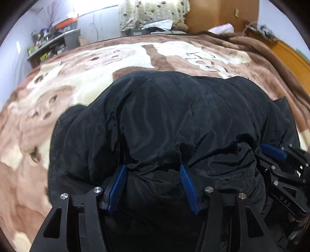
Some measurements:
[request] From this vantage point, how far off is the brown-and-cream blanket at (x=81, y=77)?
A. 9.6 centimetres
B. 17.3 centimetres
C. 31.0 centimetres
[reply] C.
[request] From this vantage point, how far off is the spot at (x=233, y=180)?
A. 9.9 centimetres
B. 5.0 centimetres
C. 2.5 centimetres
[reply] A.
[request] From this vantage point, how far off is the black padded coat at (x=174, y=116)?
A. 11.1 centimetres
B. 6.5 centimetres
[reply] A.
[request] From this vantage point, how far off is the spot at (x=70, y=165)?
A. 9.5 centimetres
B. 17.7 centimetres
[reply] A.
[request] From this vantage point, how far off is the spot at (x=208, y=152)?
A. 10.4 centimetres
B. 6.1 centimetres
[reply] A.
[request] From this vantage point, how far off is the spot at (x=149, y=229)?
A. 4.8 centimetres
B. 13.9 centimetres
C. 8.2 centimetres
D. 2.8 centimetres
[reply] C.
